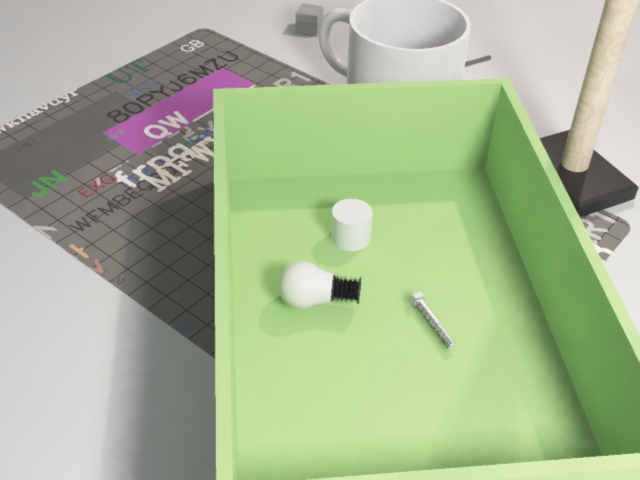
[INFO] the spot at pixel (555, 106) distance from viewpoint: 66.7 cm
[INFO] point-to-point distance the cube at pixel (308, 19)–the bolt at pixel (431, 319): 36.5 cm
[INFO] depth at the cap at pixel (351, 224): 51.4 cm
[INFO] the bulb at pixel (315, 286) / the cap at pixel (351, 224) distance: 5.9 cm
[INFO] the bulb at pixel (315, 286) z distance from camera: 47.4 cm
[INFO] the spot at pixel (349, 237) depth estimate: 52.1 cm
